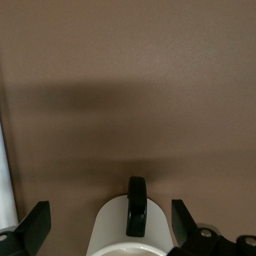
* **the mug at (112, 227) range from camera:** 19.3 cm
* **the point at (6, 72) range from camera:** 22.0 cm
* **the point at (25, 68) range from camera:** 21.8 cm
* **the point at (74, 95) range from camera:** 22.3 cm
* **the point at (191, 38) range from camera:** 20.7 cm
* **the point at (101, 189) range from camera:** 24.7 cm
